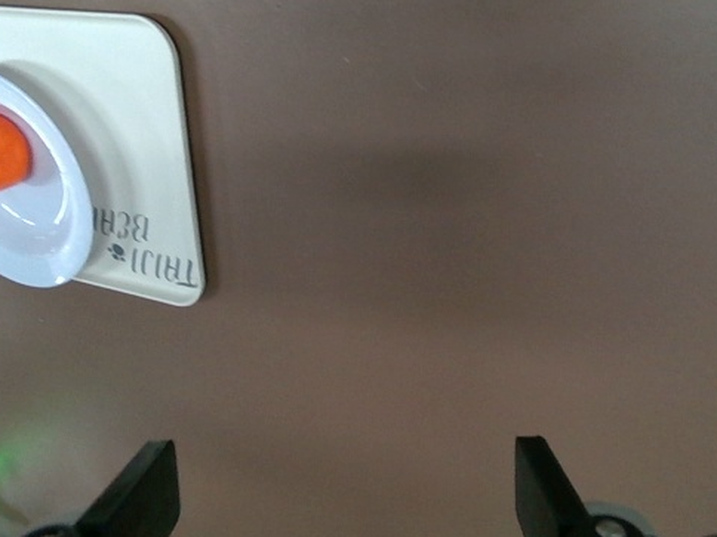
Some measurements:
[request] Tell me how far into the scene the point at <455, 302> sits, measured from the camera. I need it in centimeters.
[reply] 45.8 centimeters
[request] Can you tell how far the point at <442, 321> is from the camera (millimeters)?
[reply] 472 millimeters
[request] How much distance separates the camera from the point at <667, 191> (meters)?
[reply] 0.359 meters
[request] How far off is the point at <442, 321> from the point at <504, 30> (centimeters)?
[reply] 23.0 centimeters
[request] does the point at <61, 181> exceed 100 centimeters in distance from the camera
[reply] no
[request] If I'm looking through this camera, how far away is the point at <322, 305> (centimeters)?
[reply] 51.3 centimeters
